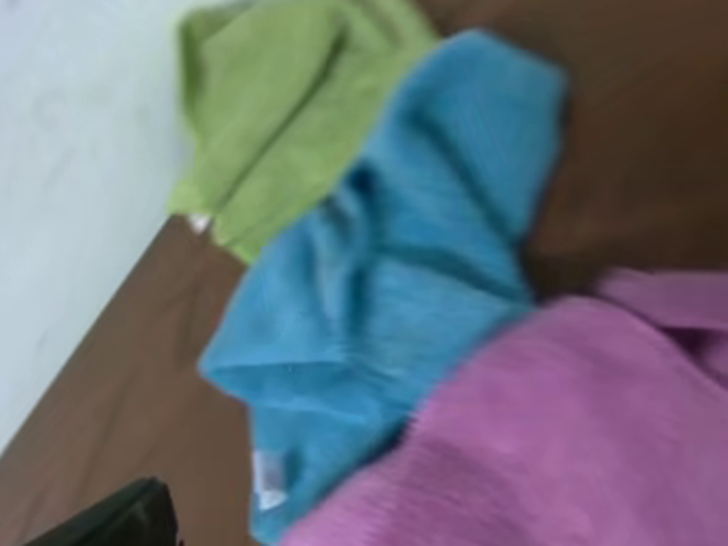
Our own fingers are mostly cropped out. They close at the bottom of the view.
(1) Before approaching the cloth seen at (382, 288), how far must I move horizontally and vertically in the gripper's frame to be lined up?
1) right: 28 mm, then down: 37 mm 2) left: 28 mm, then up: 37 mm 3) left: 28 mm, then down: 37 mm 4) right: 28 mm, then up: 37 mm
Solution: 3
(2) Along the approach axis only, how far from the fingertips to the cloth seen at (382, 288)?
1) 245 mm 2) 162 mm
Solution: 2
